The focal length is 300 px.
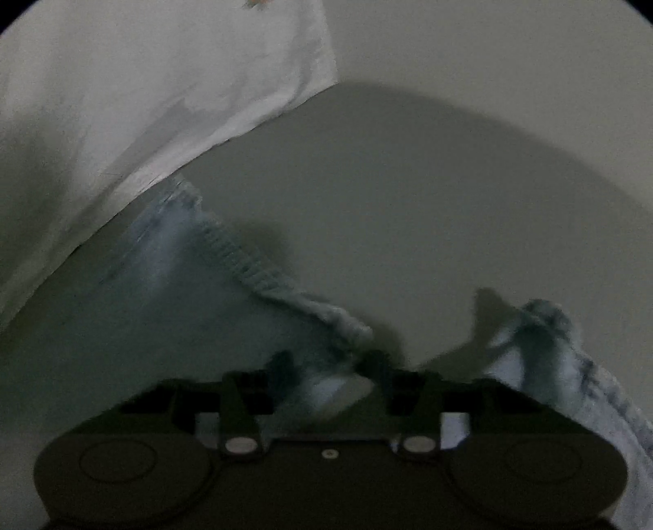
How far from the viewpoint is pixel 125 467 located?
4.0 cm

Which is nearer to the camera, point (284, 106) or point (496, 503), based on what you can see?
point (496, 503)

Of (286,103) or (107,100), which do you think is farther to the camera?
(286,103)

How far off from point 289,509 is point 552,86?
1.293 feet

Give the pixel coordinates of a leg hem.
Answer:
(261, 277)

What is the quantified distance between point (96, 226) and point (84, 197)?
5.0 cm

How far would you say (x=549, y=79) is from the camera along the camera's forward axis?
210 mm

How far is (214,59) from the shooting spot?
28.8cm

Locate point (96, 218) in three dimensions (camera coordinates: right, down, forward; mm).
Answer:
(-335, -92, 329)

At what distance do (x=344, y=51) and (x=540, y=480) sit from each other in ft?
1.71

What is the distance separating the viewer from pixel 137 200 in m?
0.34

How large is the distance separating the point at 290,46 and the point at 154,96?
0.648 feet

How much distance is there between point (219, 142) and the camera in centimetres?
36.7

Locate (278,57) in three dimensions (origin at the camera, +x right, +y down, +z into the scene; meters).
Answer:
(-0.075, -0.315, 0.332)

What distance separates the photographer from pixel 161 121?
0.31 meters

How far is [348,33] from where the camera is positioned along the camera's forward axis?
1.126 ft

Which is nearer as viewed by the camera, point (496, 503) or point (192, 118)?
point (496, 503)

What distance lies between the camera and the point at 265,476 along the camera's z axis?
4.7 cm
